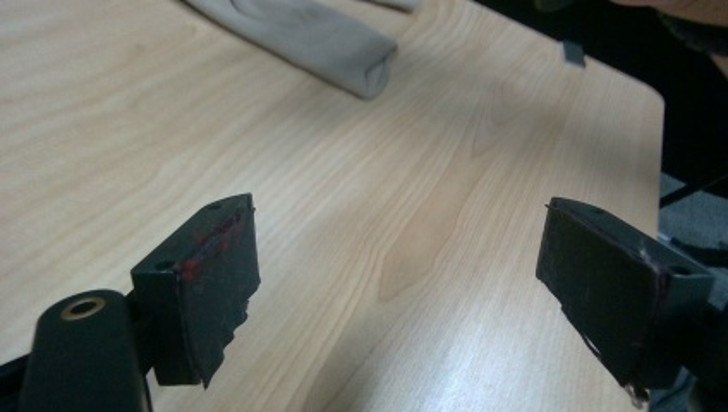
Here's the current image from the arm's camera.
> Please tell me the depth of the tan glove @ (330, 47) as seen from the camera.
29.0 cm.
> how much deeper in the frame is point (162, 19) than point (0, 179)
10.3 cm.
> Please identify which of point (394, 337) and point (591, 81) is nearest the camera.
Point (394, 337).
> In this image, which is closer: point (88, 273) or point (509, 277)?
Point (88, 273).
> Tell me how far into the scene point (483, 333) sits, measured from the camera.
17.3 cm.
